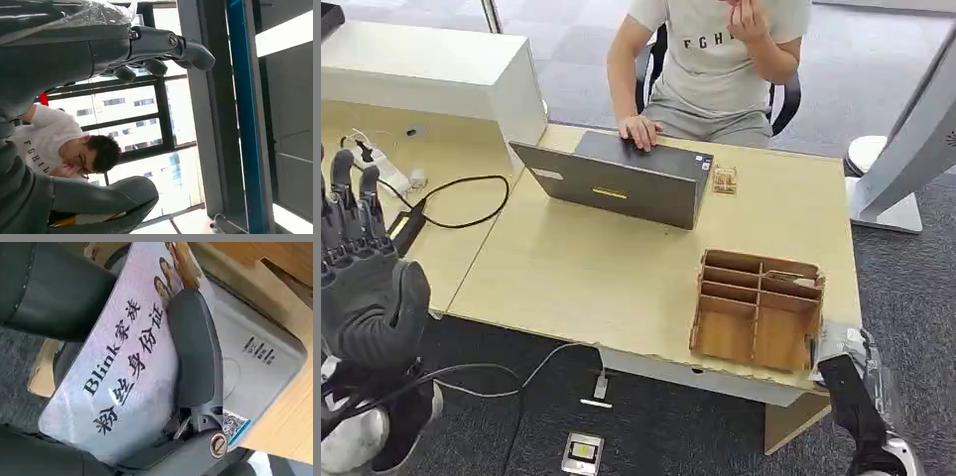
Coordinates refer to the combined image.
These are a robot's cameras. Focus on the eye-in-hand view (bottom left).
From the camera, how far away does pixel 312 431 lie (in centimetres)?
27.4

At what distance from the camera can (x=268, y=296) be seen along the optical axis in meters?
0.205

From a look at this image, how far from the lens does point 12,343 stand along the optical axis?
94.7 cm

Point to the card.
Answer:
(120, 374)

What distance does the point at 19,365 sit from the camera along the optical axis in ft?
3.234

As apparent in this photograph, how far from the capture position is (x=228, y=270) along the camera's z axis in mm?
192

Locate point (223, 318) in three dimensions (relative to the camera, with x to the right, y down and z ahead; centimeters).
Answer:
(3.5, -2.1, 17.8)

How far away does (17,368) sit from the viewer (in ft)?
3.246

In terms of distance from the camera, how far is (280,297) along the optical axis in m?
0.207

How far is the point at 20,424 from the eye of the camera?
1.079 meters

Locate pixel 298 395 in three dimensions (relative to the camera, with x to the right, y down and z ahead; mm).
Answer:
(106, 27, 248)

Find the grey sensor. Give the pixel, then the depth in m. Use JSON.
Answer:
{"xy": [255, 357], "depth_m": 0.193}
